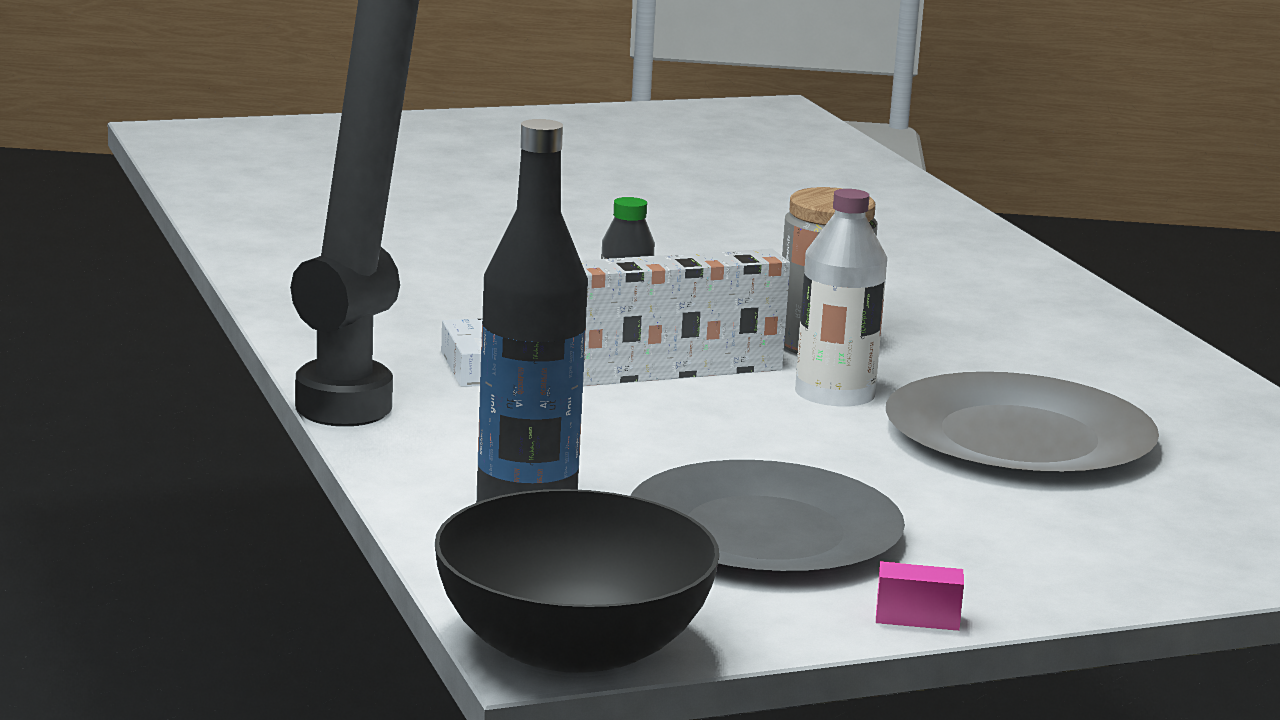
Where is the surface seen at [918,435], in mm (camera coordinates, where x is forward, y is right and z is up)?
(2067, 226, -61)

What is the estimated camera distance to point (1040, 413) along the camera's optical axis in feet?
7.083

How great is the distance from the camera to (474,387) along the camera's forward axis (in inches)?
84.94

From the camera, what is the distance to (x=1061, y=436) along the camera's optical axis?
2.111 meters

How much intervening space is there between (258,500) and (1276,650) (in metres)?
1.361

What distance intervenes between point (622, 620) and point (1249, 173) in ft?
11.719

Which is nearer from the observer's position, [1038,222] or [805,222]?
[805,222]

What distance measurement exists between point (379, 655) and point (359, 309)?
1103mm

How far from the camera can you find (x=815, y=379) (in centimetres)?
216.0

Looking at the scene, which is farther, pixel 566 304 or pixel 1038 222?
pixel 1038 222

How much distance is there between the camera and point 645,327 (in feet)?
7.135

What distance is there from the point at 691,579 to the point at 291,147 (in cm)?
125.4

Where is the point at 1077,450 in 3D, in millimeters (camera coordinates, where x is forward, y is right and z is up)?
(2083, 358, -74)

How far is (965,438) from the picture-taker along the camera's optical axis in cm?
209.5

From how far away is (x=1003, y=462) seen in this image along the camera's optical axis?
2025mm

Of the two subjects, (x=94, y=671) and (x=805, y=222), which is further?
(x=94, y=671)

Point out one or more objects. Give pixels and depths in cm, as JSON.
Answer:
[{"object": "block", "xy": [919, 596], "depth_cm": 175.5}, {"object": "bowl", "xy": [575, 568], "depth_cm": 176.7}]

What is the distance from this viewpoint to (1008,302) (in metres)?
2.451
